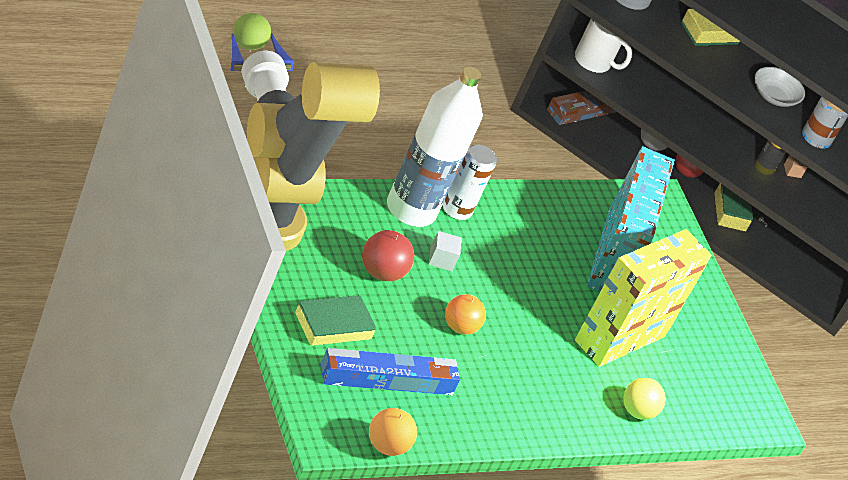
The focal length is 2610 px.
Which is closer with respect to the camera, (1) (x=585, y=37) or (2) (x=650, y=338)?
(2) (x=650, y=338)

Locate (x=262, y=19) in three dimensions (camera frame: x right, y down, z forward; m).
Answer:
(-0.266, -0.363, 4.287)

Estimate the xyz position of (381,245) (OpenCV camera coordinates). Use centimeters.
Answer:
(-6.8, 0.9, 414.8)

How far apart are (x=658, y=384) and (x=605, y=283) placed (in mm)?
181

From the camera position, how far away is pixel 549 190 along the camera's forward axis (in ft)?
14.69

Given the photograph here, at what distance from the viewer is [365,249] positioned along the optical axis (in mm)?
4166

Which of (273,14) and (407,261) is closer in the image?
(407,261)

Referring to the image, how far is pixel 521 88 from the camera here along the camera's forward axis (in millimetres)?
5524

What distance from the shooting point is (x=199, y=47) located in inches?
145.13

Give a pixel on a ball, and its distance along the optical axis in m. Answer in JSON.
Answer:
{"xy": [644, 398], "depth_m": 4.118}

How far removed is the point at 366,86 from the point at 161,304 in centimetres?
44.5

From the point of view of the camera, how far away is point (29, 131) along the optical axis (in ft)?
16.61

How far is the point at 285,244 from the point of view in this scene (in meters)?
4.15

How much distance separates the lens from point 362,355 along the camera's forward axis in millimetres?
4012

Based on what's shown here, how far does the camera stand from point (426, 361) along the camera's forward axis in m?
4.05

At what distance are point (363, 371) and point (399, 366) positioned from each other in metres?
0.06

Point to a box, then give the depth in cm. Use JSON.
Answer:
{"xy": [632, 213], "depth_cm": 426.3}

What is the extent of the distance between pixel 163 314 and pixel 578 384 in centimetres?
72.7
